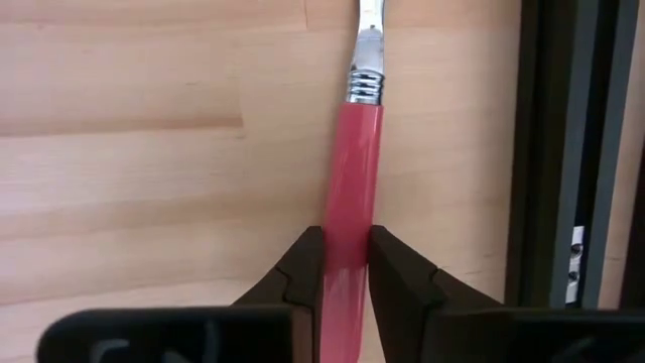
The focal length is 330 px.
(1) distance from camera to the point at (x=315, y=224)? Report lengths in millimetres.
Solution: about 104 mm
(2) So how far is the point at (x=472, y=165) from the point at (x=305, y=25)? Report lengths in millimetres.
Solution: about 68 mm
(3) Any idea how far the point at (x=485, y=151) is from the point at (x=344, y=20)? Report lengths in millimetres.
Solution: about 61 mm
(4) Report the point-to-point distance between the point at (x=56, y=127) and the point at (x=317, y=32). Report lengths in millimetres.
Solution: about 76 mm
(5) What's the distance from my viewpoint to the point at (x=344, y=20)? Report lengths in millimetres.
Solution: about 91 mm
